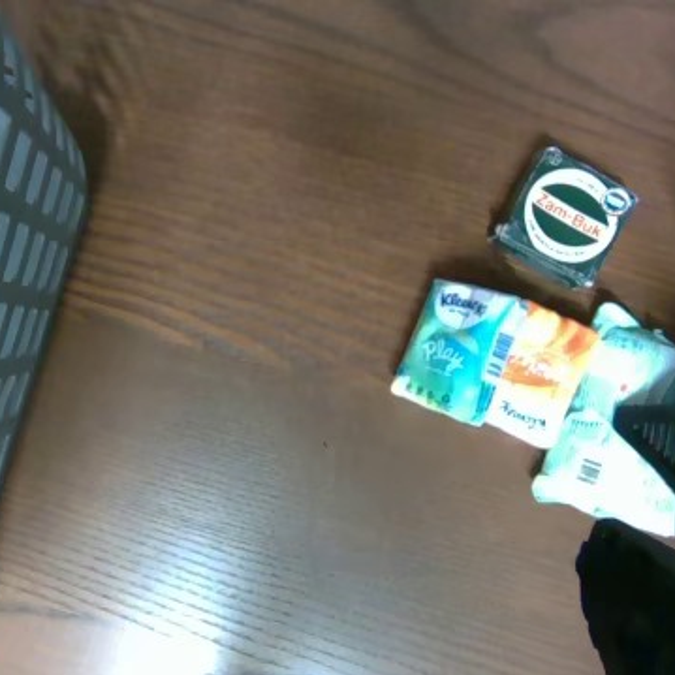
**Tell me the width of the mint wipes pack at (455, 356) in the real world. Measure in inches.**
About 2.0 inches, judging by the image.

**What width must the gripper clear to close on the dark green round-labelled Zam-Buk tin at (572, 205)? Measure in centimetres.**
That'd be about 6.3 centimetres.

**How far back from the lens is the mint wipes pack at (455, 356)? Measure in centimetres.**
Its depth is about 34.0 centimetres.

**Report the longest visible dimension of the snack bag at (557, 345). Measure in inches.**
I'd put the snack bag at (557, 345) at 2.9 inches.

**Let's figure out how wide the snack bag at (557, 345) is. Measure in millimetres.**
That'd be about 41 millimetres.

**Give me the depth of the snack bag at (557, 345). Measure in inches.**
Its depth is about 13.8 inches.

